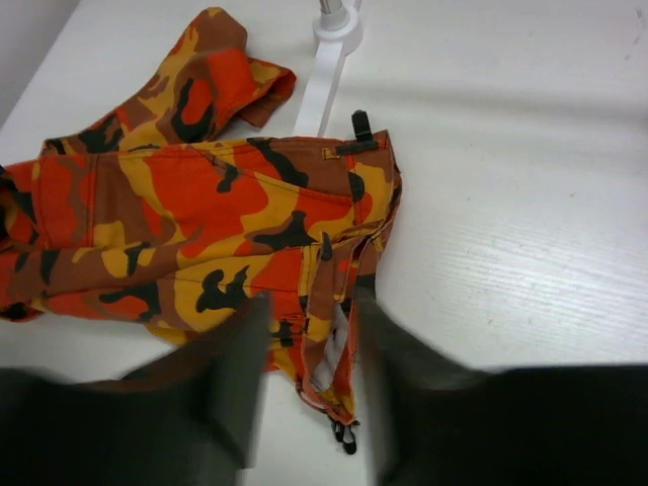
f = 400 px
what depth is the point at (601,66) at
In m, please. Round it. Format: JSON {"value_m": 0.38}
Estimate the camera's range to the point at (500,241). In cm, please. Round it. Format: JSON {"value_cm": 35}
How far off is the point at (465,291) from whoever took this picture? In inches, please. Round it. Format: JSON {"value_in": 14}
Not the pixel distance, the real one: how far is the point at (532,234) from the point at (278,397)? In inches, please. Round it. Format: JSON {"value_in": 11}
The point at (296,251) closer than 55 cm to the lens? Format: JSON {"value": true}
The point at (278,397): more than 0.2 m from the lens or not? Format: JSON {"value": true}
